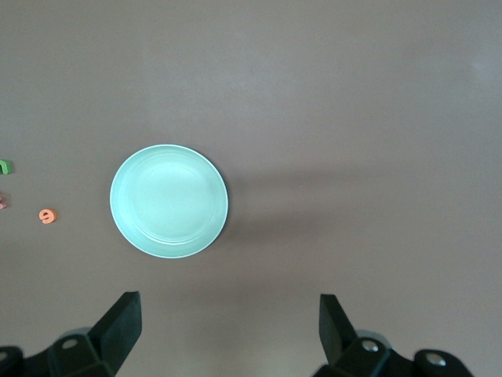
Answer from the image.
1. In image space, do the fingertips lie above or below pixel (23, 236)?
Below
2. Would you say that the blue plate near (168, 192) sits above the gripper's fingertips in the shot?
Yes
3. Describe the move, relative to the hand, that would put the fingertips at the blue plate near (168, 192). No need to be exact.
Left: 13 cm / up: 1 cm / forward: 37 cm
